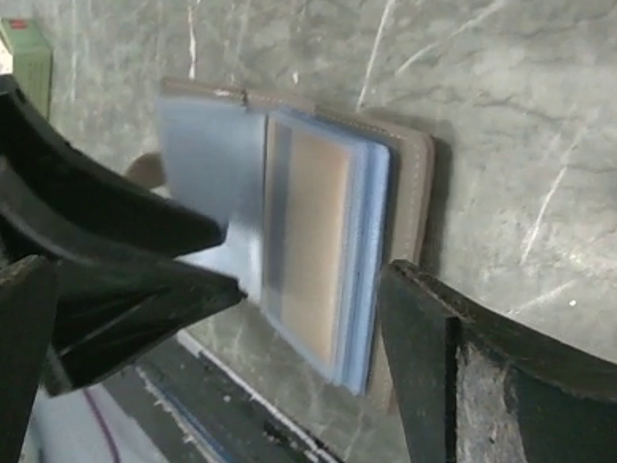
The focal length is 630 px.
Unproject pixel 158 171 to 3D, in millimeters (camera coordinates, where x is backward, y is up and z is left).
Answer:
(-350, 35, 86)

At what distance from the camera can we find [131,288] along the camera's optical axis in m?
0.23

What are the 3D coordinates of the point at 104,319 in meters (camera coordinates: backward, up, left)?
(-0.233, -0.033, 0.077)

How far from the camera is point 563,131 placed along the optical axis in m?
0.17

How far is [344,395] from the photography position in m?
0.27

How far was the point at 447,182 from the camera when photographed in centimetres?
20.2

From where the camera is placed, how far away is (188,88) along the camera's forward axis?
0.31m

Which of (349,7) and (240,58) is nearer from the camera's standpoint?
(349,7)

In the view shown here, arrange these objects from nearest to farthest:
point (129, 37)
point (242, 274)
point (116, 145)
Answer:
point (242, 274) < point (129, 37) < point (116, 145)

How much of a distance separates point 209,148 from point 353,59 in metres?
0.10

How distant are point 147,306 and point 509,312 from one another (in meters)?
0.13

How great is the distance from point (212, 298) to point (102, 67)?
231 mm

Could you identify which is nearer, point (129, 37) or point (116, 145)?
point (129, 37)

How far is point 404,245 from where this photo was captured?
8.50 inches

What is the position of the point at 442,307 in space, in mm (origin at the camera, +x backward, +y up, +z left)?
(-106, -12, -22)

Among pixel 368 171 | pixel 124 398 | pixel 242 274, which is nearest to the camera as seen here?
pixel 368 171

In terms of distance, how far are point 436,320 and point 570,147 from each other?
0.09 metres

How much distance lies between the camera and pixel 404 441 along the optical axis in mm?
103

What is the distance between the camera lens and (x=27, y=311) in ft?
0.35

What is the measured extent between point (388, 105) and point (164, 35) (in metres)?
0.17

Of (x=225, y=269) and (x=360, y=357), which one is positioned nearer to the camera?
(x=360, y=357)

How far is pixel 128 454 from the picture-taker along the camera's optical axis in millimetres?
528

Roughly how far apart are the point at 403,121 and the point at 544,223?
0.186ft
